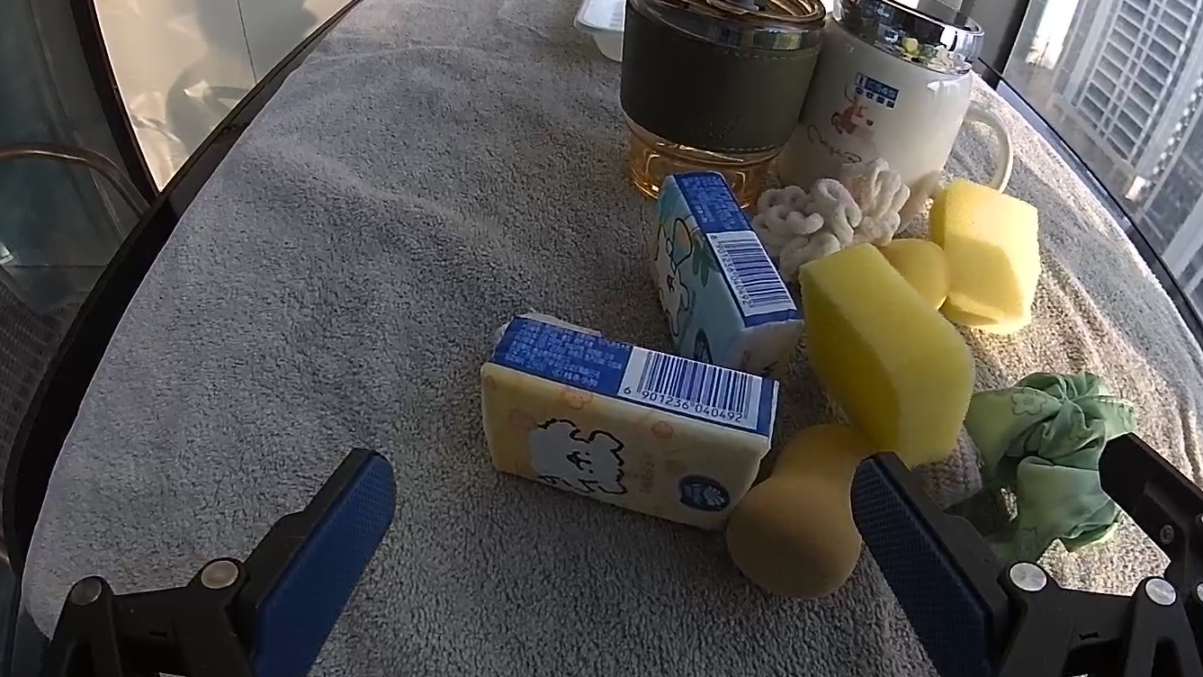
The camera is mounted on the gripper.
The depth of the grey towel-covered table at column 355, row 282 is 21.7 cm.
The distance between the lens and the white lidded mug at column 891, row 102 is 21.2 cm.
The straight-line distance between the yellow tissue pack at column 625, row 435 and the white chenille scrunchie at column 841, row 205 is 12.5 cm.
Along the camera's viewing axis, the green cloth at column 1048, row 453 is 14.3 cm out.
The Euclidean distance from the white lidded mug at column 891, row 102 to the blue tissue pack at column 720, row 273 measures 12.8 cm.
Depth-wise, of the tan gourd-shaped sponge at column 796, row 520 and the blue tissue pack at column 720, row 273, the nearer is the tan gourd-shaped sponge.
